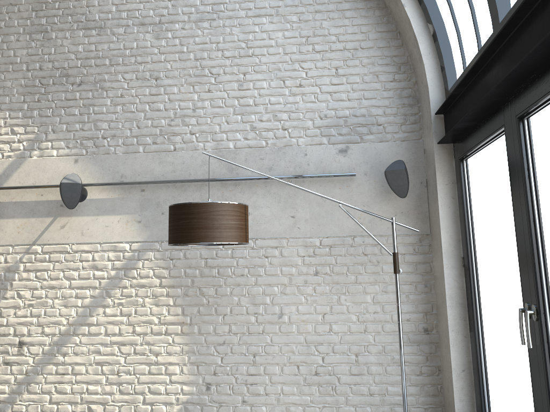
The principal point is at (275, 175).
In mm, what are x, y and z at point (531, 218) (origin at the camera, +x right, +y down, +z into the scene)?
(1254, 213, 2325)

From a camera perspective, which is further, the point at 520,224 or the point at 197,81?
the point at 197,81

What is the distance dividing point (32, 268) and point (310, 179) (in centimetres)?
255

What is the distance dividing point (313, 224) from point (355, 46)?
63.6 inches

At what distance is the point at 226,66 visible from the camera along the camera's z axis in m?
4.29

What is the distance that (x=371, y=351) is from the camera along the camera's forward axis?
12.4 ft

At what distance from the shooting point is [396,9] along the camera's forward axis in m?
4.07

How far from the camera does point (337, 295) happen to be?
3.87 m

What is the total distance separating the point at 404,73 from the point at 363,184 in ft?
3.41

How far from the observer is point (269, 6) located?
14.3 feet

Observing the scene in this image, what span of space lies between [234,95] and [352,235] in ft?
5.24

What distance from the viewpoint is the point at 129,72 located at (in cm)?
438

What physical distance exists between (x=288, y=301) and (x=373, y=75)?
2.06 m

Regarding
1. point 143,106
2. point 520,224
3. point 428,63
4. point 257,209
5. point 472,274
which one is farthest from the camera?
point 143,106

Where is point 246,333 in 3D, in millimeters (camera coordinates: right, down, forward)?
(-231, 1297, 3892)

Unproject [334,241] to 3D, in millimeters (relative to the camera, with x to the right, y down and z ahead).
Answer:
(496, 551, 3935)

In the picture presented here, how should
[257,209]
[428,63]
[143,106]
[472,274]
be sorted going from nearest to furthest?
[472,274]
[428,63]
[257,209]
[143,106]

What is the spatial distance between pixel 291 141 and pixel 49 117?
2.26m

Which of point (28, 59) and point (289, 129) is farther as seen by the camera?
point (28, 59)

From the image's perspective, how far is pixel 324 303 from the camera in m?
3.87

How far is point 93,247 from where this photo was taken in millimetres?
4140

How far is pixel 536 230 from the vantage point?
231cm

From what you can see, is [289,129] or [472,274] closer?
[472,274]
